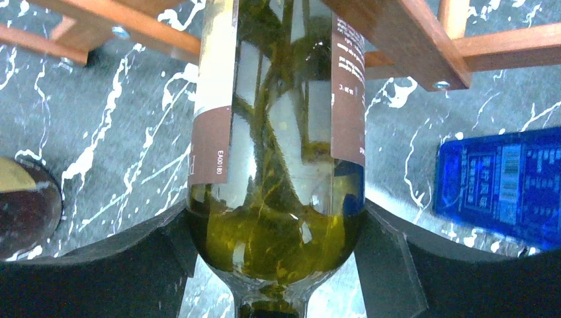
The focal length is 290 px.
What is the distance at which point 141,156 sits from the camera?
21.4 centimetres

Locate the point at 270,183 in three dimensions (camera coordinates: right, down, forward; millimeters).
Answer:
(-3, 7, 92)

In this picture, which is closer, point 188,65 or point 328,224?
point 328,224

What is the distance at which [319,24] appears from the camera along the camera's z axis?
0.330ft

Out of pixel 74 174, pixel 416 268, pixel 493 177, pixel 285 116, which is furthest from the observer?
pixel 74 174

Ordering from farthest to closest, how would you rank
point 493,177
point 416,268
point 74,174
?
1. point 74,174
2. point 493,177
3. point 416,268

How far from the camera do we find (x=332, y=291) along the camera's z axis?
0.715ft

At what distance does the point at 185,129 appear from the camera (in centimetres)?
21.6

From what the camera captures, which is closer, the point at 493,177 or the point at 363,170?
the point at 363,170

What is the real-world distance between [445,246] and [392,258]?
0.055 feet

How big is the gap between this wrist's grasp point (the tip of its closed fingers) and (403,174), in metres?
0.12

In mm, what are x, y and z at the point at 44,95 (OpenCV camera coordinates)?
(-177, -50, 213)

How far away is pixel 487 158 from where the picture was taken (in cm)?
16.7

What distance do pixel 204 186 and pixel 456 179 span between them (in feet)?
0.58

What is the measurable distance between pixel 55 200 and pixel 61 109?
67mm

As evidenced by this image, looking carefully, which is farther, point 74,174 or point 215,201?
point 74,174

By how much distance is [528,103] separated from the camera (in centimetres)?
22.3

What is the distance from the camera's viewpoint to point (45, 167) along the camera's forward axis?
21.2 cm

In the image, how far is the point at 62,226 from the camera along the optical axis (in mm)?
212

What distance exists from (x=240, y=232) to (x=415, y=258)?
0.05 m

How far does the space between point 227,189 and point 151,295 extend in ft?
0.13

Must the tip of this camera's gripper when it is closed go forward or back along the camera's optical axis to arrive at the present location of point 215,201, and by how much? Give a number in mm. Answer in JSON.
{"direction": "back", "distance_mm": 53}

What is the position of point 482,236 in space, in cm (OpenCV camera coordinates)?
(15.8, 5.8, 22.2)

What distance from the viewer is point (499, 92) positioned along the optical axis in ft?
0.73

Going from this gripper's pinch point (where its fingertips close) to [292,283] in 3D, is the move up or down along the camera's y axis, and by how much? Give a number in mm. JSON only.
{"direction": "down", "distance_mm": 21}

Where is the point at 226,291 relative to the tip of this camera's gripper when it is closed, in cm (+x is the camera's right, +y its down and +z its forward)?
(-3.9, 7.9, 6.7)

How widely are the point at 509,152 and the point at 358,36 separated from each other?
10.8 cm
